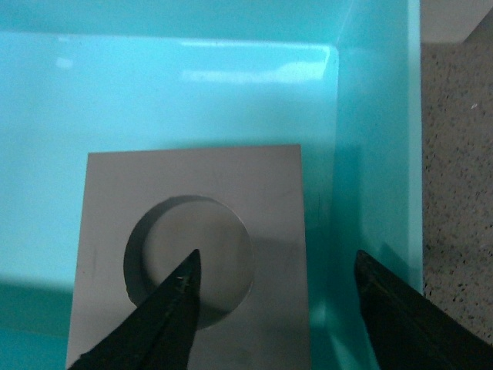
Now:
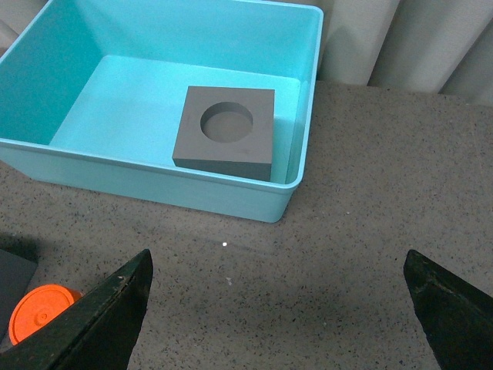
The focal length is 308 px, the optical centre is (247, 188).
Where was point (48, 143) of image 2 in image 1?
out of view
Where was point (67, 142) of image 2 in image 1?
out of view
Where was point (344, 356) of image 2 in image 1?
out of view
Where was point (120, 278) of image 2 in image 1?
on the gripper
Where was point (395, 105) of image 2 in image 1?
out of view
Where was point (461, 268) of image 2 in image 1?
out of view
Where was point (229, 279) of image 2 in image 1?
out of view
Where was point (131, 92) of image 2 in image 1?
[25, 110]
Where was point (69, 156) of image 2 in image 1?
out of view
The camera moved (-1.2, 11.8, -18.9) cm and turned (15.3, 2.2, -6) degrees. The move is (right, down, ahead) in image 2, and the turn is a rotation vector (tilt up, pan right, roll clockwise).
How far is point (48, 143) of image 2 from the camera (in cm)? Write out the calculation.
Same point in image 1: out of view, so can't triangulate
Depth ≈ 37.6 cm
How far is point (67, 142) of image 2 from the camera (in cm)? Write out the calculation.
Same point in image 1: out of view, so can't triangulate
Depth ≈ 37.9 cm
